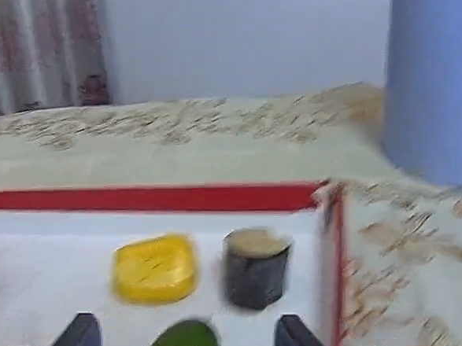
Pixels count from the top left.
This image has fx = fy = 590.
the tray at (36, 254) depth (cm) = 39
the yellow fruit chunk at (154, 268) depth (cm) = 32
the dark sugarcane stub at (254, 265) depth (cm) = 30
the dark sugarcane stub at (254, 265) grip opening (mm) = 33
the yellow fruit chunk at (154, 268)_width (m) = 0.05
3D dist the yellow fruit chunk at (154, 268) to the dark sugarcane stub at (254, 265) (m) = 0.06
